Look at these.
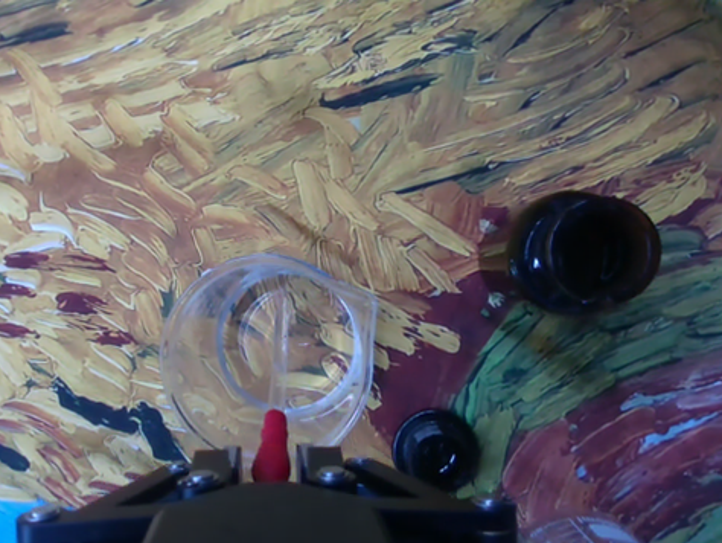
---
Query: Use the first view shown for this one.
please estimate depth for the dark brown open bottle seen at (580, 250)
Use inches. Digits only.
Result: 10.7
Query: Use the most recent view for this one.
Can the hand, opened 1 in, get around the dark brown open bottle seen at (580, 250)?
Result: no
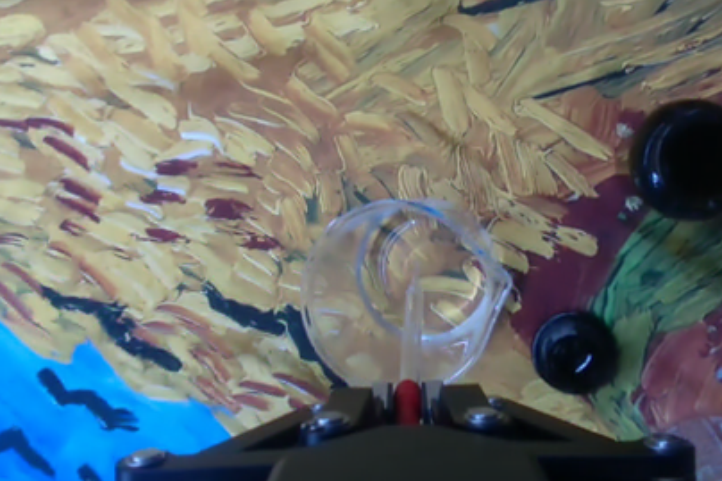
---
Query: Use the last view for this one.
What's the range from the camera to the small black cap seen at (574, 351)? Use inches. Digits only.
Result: 16.6
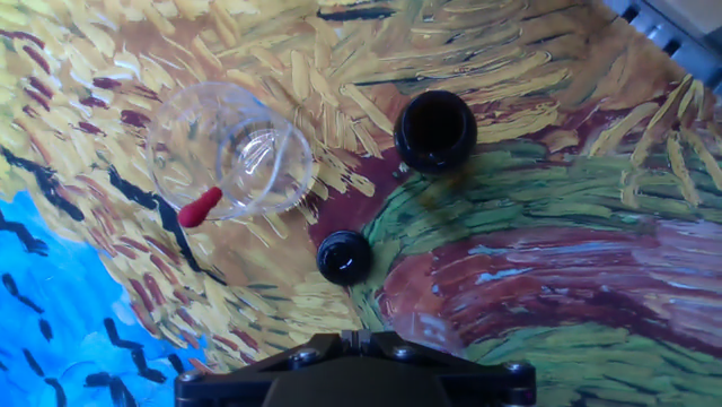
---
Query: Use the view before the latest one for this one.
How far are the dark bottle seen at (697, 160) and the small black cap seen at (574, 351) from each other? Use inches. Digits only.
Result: 5.3
